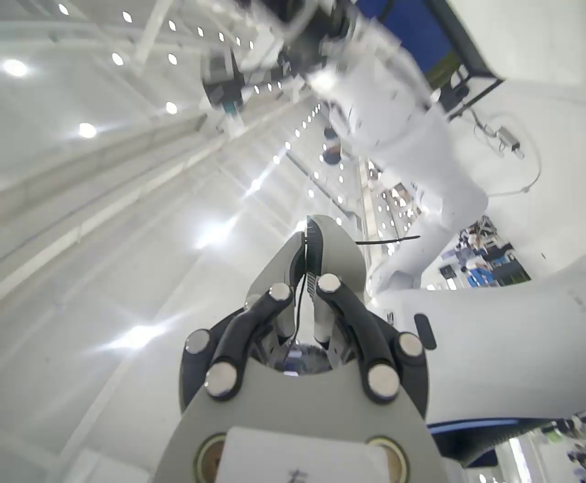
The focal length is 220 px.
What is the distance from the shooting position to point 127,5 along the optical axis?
3314mm

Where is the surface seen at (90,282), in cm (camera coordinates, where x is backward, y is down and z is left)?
(-293.9, 81.0, 309.8)

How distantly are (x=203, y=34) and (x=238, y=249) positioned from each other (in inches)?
205.90

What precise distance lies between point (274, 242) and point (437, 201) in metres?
4.644

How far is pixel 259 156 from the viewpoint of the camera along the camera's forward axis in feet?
18.763

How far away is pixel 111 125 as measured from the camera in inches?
123.45

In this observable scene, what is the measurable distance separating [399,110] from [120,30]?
5373mm

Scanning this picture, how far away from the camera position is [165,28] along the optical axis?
3926 mm

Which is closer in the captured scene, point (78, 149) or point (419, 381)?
point (419, 381)

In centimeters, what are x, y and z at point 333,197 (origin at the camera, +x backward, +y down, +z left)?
(-679.4, -96.9, -106.5)

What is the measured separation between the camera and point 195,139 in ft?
14.936

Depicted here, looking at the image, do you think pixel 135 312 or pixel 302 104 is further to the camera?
pixel 302 104

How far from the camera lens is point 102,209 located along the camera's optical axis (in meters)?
3.122

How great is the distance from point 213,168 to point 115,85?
84.86 inches

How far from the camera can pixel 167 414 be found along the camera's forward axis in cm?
294.6

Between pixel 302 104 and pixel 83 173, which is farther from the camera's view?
pixel 302 104

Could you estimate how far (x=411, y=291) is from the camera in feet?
1.476

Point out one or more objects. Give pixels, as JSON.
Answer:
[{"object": "zip tie", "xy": [388, 240]}]
